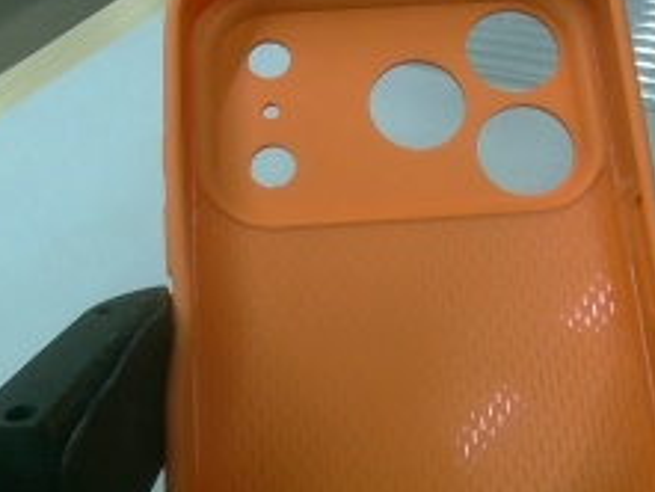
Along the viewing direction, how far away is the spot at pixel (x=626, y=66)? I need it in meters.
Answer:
roughly 0.093 m
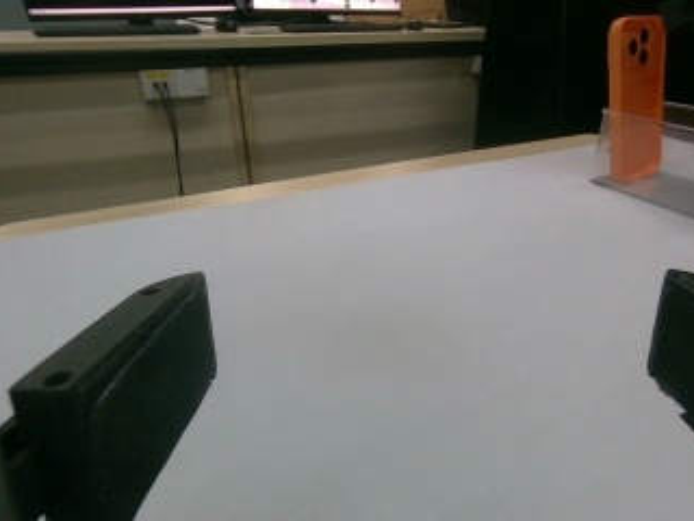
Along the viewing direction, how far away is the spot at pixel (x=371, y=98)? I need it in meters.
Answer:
roughly 1.636 m
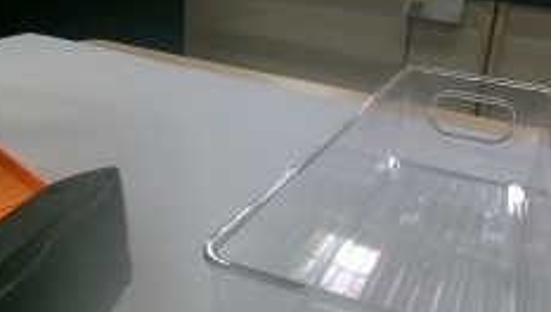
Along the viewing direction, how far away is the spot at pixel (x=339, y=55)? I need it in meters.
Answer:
roughly 1.632 m
